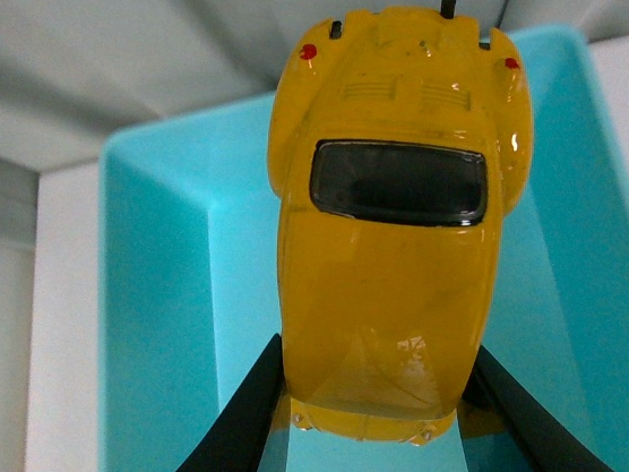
Do you think the surface at column 132, row 380 or the toy at pixel column 395, row 214 is closer to the camera? It may not be in the frame, in which case answer "n/a". The toy at pixel column 395, row 214
Is the camera more than 9 cm away from the surface at column 389, row 307? No
Work out which of the surface at column 25, row 383 and the surface at column 320, row 70 is closer to the camera. The surface at column 320, row 70
